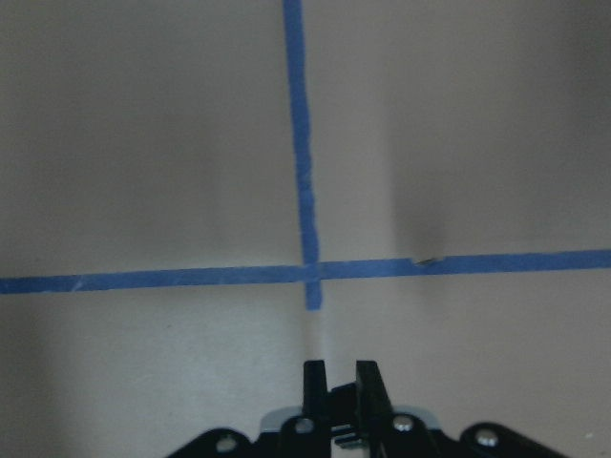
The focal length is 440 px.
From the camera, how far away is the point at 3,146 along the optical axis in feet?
0.847

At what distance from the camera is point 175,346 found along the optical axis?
0.262 metres

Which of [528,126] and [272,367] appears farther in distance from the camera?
[272,367]

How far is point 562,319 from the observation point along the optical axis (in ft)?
0.772

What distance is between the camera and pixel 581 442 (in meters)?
0.243

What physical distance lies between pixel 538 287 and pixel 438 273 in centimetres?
5.2

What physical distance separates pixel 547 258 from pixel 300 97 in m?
0.155

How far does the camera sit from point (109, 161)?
252mm

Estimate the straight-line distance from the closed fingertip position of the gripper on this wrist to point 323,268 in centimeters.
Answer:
9.3

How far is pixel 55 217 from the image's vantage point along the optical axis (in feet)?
0.854

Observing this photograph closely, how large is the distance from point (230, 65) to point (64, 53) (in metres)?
0.096

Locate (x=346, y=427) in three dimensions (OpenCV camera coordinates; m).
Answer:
(0.012, 0.063, 0.141)

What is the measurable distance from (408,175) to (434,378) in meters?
0.114

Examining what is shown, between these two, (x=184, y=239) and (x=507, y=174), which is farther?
(x=184, y=239)

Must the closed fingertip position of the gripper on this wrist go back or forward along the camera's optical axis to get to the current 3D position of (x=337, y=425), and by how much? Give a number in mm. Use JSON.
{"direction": "back", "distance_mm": 20}

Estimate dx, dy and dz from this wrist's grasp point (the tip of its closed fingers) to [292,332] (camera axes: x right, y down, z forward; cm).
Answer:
(-2.0, 0.1, 9.3)

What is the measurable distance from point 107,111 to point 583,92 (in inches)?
9.88

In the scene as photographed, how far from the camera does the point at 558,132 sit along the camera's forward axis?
0.733 feet

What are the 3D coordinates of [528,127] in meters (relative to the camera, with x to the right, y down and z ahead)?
(0.112, -0.052, 0.225)

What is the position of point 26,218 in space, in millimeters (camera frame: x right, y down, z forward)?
(-167, -7, 262)

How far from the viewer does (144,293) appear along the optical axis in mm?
260

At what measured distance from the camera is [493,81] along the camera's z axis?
0.734ft

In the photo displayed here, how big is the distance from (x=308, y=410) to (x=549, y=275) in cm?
17.0

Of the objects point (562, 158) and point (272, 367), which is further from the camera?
point (272, 367)

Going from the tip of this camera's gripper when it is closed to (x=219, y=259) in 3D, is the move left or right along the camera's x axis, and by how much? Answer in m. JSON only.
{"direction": "left", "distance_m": 0.062}
